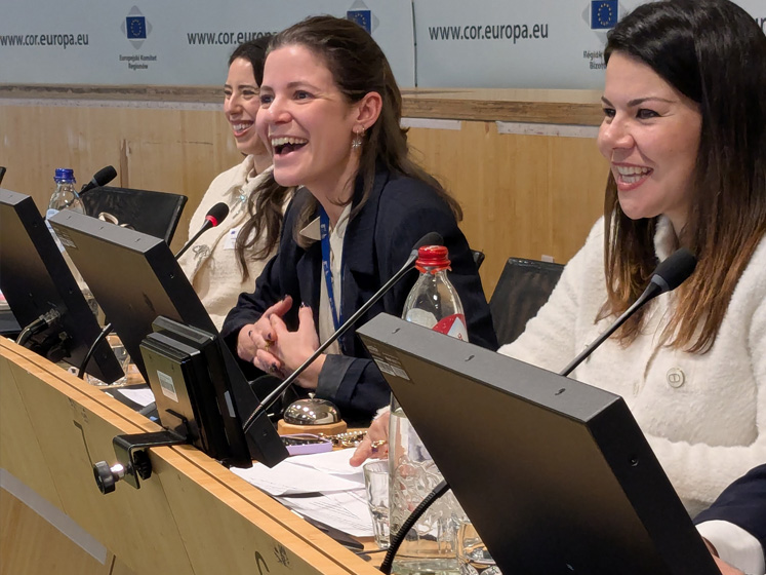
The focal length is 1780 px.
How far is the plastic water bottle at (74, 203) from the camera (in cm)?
288.5
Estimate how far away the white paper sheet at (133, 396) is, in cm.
221.2
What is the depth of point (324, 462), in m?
1.92
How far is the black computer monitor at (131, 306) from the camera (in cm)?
186.5
